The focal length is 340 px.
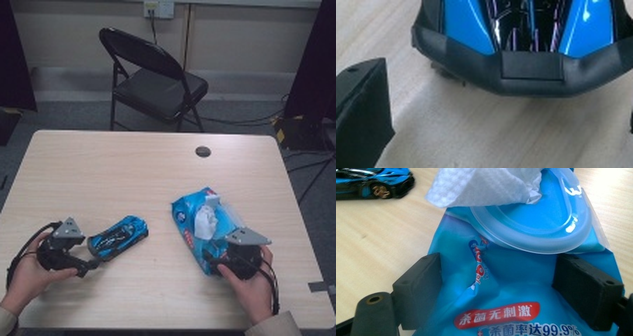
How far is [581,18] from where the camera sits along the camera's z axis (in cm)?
10.5

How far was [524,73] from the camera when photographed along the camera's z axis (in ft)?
0.309

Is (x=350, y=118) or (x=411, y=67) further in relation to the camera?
(x=411, y=67)

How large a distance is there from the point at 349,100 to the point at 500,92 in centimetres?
3.9

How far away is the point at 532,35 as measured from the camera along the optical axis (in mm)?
103

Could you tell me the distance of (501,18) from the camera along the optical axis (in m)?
0.105

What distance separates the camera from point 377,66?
8.2 cm

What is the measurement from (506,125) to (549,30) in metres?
0.038

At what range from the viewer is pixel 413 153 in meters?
0.117

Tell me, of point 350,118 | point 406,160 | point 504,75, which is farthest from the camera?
point 406,160

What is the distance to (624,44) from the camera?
0.097 m

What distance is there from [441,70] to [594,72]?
57mm

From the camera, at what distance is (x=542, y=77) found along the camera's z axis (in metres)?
0.094

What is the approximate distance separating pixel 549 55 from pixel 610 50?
17 millimetres

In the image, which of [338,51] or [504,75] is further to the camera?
[338,51]

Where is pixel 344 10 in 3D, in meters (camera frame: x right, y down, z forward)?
(-0.056, -0.030, 0.132)

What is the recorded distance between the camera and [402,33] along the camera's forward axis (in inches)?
5.12

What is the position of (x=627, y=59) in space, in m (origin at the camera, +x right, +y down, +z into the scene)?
(0.040, -0.007, 0.094)

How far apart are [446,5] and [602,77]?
5.0cm

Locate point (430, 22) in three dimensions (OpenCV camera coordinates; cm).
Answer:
(-1.6, -1.8, 9.9)

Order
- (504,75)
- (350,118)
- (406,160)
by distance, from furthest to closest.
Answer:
(406,160), (504,75), (350,118)

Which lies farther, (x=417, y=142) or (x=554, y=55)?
(x=417, y=142)
